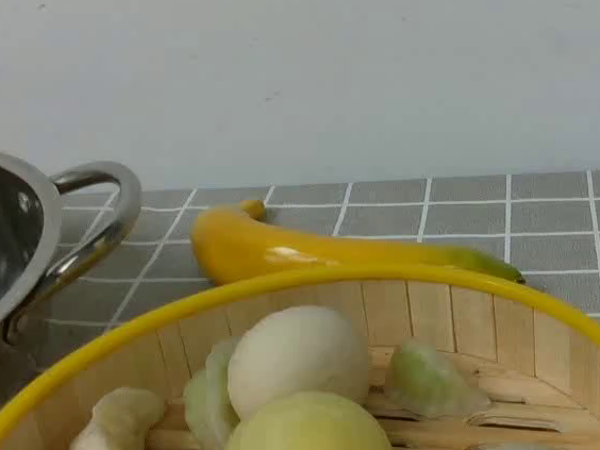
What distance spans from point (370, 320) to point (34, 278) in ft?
0.413

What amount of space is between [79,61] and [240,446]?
34.7 centimetres

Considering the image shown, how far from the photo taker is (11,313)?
14.62 inches

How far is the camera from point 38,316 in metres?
0.408

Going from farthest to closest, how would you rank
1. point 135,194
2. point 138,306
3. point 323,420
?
point 138,306 → point 135,194 → point 323,420

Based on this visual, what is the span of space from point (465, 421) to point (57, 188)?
8.61 inches

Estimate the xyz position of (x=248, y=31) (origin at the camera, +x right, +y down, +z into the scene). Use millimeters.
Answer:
(-27, -107, 558)

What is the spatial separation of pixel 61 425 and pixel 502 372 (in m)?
0.158

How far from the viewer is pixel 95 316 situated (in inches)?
19.39

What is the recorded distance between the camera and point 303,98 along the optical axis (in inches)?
22.55

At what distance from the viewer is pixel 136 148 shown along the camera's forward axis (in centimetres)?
60.9

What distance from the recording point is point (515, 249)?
49.0 centimetres

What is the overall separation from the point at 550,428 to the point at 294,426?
98 millimetres

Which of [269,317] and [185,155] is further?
[185,155]

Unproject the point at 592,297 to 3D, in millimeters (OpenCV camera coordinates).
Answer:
(137, 34, 441)

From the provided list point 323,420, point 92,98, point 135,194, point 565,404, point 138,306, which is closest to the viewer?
point 323,420

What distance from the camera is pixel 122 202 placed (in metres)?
0.412

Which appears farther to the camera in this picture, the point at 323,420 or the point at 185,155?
the point at 185,155

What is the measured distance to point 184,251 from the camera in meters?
0.540

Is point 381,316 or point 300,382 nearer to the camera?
point 300,382

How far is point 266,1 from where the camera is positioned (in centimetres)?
54.8

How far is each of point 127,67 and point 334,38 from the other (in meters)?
0.122

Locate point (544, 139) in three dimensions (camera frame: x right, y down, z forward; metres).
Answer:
(0.143, -0.051, 0.558)
